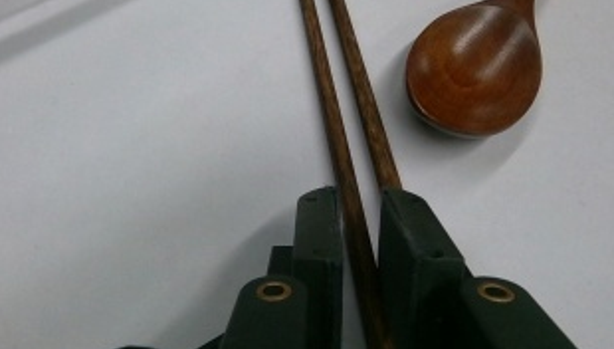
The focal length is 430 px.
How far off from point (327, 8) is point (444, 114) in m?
0.069

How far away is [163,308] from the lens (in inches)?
4.10

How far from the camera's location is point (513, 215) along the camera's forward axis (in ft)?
0.410

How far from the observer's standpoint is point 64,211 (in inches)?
4.52

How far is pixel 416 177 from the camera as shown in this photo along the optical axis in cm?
12.9

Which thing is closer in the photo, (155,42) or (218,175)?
(218,175)

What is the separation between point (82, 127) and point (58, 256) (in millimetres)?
40

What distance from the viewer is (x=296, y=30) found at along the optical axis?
0.156 meters

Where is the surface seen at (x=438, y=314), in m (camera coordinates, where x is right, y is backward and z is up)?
(0.023, -0.073, -0.024)

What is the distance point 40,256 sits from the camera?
10.8 cm

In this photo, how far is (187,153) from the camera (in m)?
0.127

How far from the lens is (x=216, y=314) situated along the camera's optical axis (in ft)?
0.342

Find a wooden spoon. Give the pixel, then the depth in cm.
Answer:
(476, 68), 12.7 cm

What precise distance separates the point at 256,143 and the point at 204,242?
3.4 centimetres

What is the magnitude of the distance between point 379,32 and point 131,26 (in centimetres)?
8.7

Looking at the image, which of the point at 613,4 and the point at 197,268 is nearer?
the point at 197,268

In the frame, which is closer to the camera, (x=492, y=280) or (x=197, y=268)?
(x=492, y=280)

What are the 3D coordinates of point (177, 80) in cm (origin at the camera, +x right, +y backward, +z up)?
(-4.1, -14.0, 3.0)
